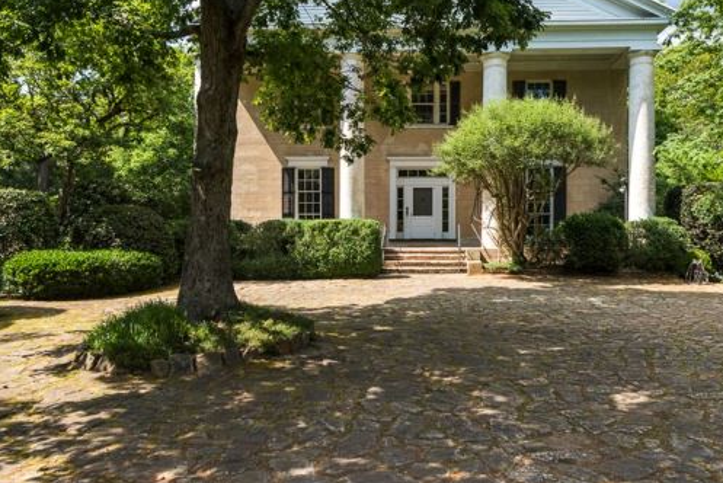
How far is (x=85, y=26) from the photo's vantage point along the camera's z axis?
884 cm

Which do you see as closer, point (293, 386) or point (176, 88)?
point (293, 386)

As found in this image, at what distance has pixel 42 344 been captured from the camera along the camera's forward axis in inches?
308

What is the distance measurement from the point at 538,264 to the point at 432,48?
30.9ft

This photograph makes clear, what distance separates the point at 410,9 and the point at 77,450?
6421 millimetres

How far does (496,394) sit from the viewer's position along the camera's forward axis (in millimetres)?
5104

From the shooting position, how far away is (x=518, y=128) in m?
13.5

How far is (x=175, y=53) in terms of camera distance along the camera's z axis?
33.4 ft

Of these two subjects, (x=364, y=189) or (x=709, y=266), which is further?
(x=364, y=189)

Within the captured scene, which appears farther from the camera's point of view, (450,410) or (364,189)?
(364,189)

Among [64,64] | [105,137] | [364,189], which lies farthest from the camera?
[364,189]

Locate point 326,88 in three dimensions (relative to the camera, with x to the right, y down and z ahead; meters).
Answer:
(-0.60, -2.71, 9.93)

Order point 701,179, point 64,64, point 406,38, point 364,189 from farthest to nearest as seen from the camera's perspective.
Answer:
point 364,189 → point 701,179 → point 64,64 → point 406,38

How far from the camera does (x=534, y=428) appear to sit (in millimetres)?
4282

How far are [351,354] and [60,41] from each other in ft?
22.0

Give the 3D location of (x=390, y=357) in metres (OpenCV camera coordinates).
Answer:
(0.35, 1.35, 6.59)

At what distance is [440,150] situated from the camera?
1487 centimetres

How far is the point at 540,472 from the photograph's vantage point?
3.55 m

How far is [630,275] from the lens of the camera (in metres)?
15.1

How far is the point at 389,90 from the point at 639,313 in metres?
5.86

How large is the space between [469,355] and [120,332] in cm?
397

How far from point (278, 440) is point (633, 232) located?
556 inches

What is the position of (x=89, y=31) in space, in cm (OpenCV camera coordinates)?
(-418, -326, 899)
